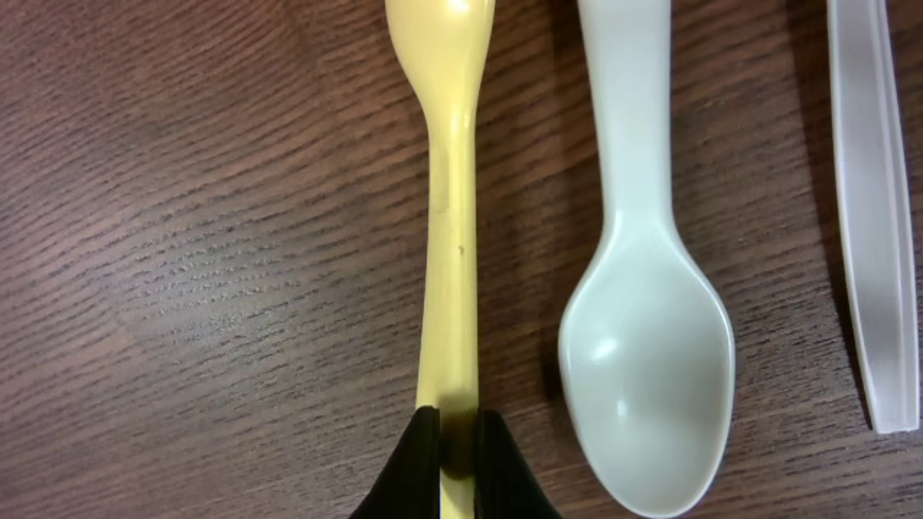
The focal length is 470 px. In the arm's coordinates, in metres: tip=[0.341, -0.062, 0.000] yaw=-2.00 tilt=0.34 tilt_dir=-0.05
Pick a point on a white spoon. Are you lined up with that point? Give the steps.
White spoon: pixel (645, 348)
Spot straight below the gripper: (464, 401)
Error right in the image: about 0.039 m
Error up in the image: about 0.016 m
Image right, in the arm's axes = (cos(yaw), sin(yaw)) = (cos(-2.00), sin(-2.00)) = (-0.416, -0.909)
Image up, in the arm's axes = (-sin(yaw), cos(yaw)) = (0.909, -0.416)
Move = error right * image right + error up * image up = 0.039 * (-0.416, -0.909) + 0.016 * (0.909, -0.416) = (-0.002, -0.042) m
Target = tip + move = (0.341, -0.062) + (-0.002, -0.042) = (0.339, -0.104) m
Distance to move = sqrt((-0.002)^2 + (-0.042)^2) = 0.042 m
Lined up (within 0.02 m)? 0.042 >= 0.02, so no
